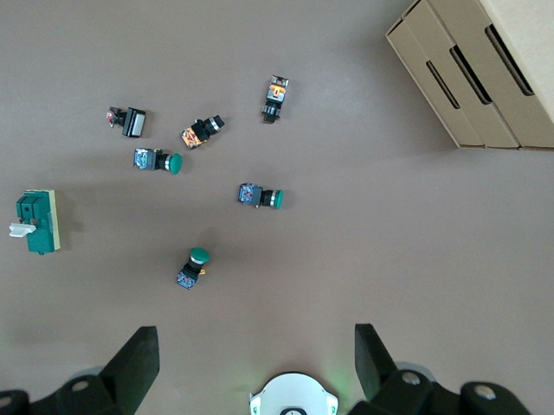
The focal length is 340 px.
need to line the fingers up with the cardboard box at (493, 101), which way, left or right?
right
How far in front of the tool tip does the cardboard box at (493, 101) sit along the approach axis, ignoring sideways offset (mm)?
282
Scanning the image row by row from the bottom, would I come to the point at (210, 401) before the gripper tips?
yes
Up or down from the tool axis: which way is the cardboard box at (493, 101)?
up
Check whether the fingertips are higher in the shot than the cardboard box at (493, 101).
no
